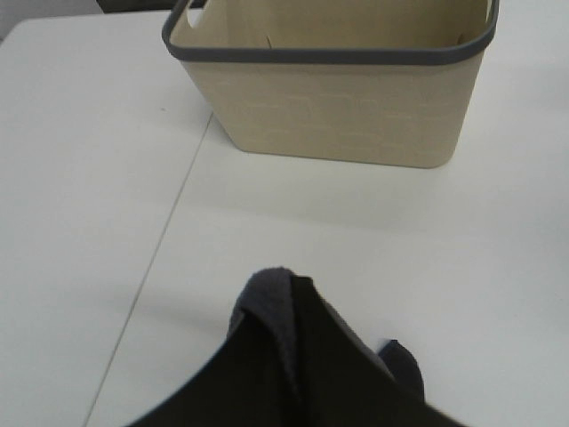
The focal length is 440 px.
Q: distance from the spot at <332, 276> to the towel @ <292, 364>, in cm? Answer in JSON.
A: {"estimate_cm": 43}
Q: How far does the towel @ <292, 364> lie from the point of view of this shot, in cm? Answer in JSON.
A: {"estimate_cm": 10}
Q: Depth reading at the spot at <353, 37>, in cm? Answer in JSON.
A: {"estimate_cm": 67}
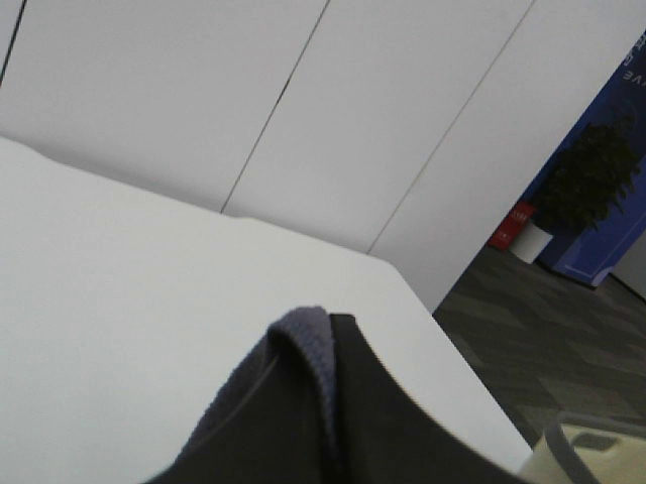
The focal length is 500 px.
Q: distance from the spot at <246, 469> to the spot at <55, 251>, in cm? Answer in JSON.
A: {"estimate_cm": 65}
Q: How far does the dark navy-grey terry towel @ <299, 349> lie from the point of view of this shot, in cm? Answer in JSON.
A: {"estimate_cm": 10}
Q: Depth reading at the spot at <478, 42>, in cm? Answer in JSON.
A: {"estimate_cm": 100}
